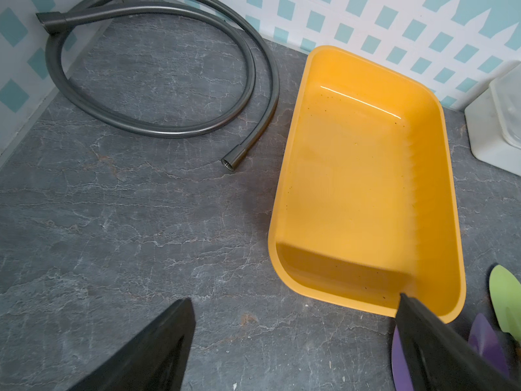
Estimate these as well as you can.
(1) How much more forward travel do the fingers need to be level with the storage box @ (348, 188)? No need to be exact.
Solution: 25 cm.
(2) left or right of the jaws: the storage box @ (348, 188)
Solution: Right.
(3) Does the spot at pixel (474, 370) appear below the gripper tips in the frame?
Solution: Yes.
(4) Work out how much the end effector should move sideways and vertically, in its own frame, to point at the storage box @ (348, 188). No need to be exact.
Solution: Right: 9 cm, then down: 7 cm.
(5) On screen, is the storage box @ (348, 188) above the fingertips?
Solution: Yes.
